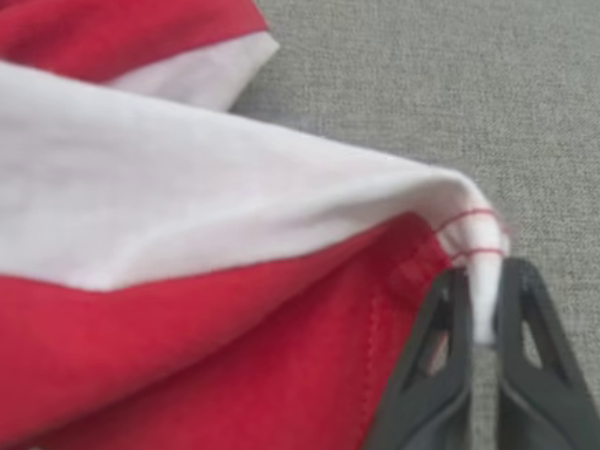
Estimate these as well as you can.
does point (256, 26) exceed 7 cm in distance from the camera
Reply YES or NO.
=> YES
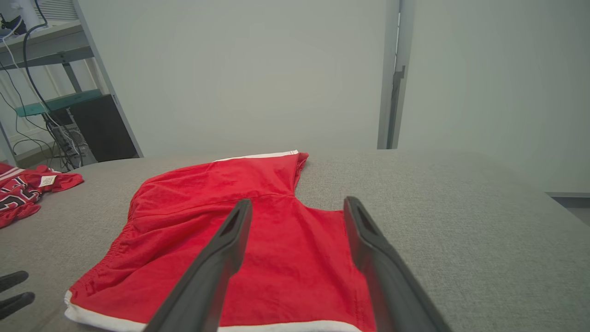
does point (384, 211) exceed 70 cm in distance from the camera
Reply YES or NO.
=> NO
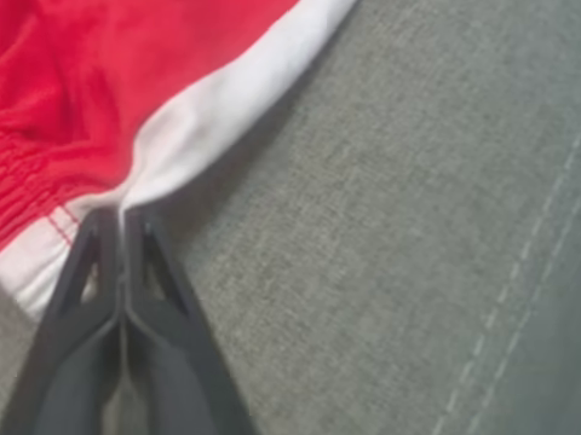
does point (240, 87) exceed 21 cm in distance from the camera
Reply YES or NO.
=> NO
